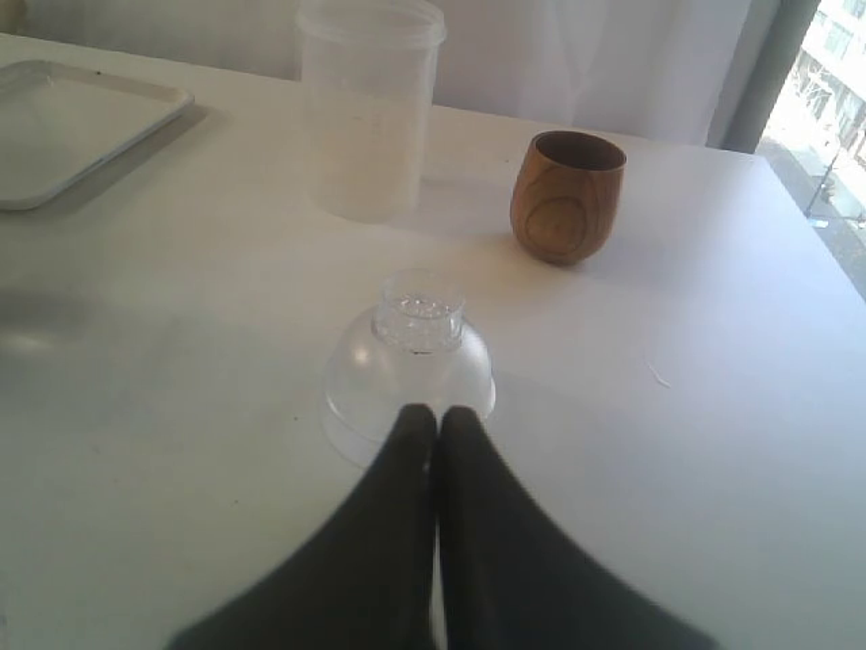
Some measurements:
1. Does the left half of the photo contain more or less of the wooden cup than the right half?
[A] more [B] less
B
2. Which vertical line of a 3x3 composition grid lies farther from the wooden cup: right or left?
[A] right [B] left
B
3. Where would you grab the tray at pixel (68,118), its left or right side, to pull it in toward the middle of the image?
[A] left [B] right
B
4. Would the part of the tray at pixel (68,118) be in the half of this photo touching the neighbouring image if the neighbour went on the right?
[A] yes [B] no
B
